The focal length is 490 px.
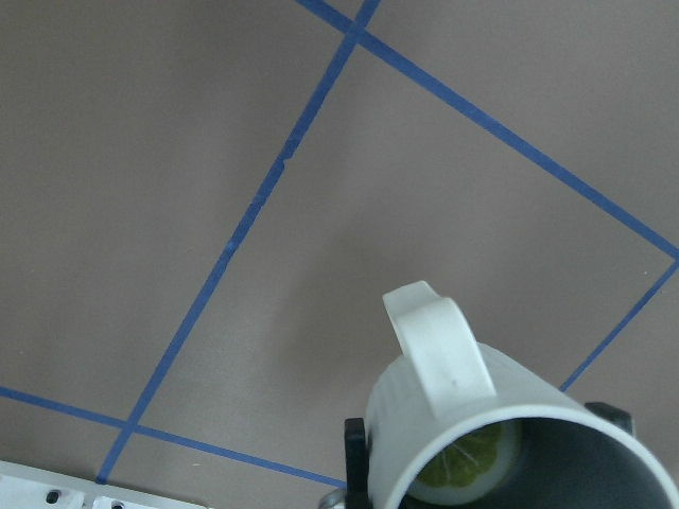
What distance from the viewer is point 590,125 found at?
0.40 m

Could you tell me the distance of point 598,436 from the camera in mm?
165

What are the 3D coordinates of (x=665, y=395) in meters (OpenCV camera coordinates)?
(0.385, 0.163, 0.578)

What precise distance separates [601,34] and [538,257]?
0.621ft

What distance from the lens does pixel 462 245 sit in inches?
17.14

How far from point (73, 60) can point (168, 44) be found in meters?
0.06

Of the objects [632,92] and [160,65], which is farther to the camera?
[632,92]

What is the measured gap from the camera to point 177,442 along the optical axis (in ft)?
1.58

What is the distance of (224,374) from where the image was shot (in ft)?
1.49

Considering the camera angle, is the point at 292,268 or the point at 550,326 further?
the point at 550,326

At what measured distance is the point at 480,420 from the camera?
14.0 centimetres

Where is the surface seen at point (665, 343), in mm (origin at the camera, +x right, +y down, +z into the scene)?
(358, 95, 538)

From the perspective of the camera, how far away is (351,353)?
0.47 meters

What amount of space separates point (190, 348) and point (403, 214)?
220 millimetres

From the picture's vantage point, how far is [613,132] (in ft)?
1.35

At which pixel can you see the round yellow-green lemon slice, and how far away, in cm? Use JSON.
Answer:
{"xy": [467, 471], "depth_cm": 21.5}

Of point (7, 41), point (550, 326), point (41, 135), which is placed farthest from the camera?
point (550, 326)

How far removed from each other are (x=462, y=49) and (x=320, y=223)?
0.551 feet
